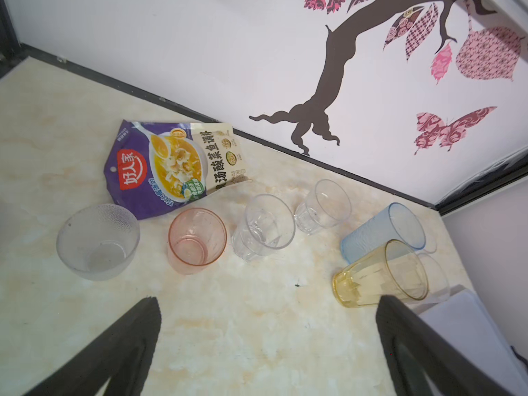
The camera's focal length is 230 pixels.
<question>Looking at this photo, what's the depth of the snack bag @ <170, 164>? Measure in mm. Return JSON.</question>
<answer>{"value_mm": 405}</answer>
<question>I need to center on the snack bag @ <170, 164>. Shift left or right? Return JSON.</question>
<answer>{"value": "left"}</answer>
